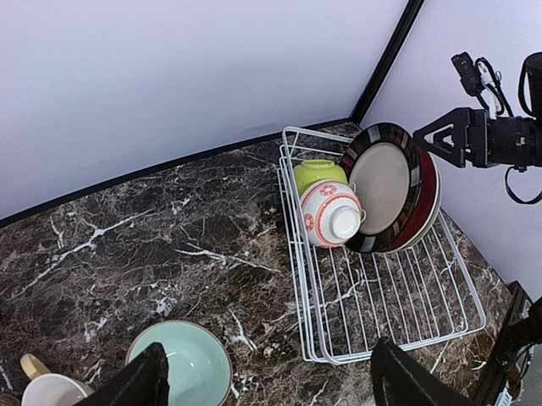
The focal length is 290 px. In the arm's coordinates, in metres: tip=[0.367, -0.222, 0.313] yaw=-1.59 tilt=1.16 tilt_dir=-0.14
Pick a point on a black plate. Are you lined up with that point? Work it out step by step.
Black plate: at (390, 133)
Going straight down, the gripper lands at: (211, 396)
Error right in the picture ≈ 0.236 m
Error up in the picture ≈ 0.355 m
Picture right, in the arm's axes = (cos(yaw), sin(yaw)) = (cos(-1.59), sin(-1.59)) = (-0.019, -1.000)
Picture up, in the arm's axes = (-sin(yaw), cos(yaw)) = (1.000, -0.019)
Move = error right × picture right + error up × picture up = 0.236 × (-0.019, -1.000) + 0.355 × (1.000, -0.019) = (0.351, -0.243) m
Target = tip + move = (0.367, -0.222) + (0.351, -0.243) = (0.718, -0.465) m
Distance to move = √(0.351² + (-0.243)²) = 0.427 m
Lined up (within 0.02 m)? 0.427 ≥ 0.02, so no
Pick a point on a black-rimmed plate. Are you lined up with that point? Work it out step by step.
Black-rimmed plate: at (381, 160)
Going straight down, the gripper lands at: (211, 396)
Error right in the picture ≈ 0.239 m
Error up in the picture ≈ 0.340 m
Picture right, in the arm's axes = (cos(yaw), sin(yaw)) = (cos(-1.59), sin(-1.59)) = (-0.019, -1.000)
Picture up, in the arm's axes = (-sin(yaw), cos(yaw)) = (1.000, -0.019)
Move = error right × picture right + error up × picture up = 0.239 × (-0.019, -1.000) + 0.340 × (1.000, -0.019) = (0.335, -0.245) m
Target = tip + move = (0.367, -0.222) + (0.335, -0.245) = (0.702, -0.467) m
Distance to move = √(0.335² + (-0.245)²) = 0.415 m
Lined up (within 0.02 m)? 0.415 ≥ 0.02, so no
